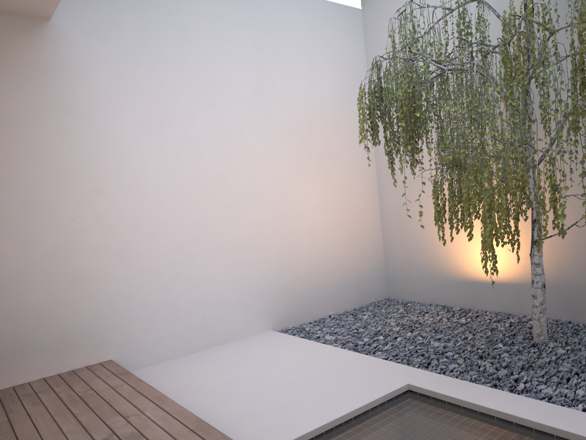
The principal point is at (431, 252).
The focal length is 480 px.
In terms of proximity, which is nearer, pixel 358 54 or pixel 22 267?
pixel 22 267

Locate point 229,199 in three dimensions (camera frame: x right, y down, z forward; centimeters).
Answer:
(-177, -47, 427)

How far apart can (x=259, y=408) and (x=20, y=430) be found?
46.5 inches

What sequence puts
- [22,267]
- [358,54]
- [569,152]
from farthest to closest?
[358,54] → [22,267] → [569,152]

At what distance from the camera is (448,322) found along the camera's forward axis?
170 inches

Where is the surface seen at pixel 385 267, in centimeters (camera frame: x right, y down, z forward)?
(-50, 18, 560)

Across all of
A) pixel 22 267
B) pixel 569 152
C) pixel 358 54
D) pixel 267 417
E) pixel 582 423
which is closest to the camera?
pixel 582 423

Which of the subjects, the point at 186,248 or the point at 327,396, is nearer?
the point at 327,396

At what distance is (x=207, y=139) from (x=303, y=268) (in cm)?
149

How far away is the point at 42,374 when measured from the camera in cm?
336

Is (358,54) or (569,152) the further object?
(358,54)

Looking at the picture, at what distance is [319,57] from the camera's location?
4.89m

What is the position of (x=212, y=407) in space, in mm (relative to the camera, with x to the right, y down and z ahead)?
(-1287, 936, 2909)

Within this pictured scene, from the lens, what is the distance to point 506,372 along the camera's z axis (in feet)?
10.1

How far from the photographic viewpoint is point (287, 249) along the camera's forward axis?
4.70 meters

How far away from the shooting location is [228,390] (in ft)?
10.4

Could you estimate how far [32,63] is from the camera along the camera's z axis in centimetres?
327

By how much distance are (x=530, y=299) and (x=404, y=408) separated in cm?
191

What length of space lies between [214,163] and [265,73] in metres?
1.00

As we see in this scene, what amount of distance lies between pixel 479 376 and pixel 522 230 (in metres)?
1.59

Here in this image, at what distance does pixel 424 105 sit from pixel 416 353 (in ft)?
5.88

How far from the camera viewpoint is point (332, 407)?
275cm

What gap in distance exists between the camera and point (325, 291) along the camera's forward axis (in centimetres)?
502
